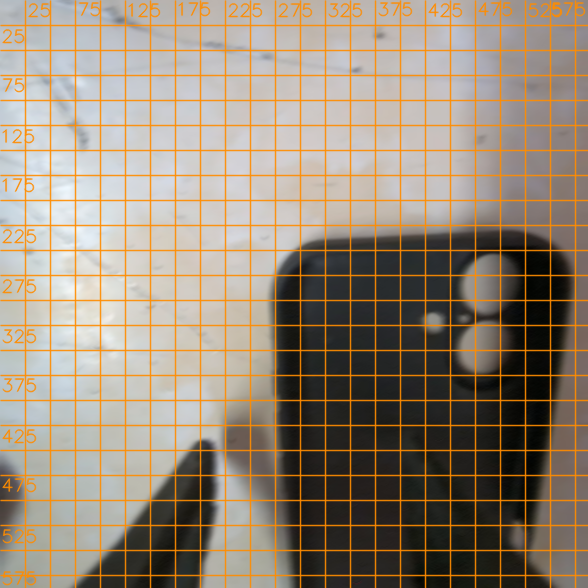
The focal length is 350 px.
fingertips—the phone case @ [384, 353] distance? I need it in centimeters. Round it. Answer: 4 centimetres
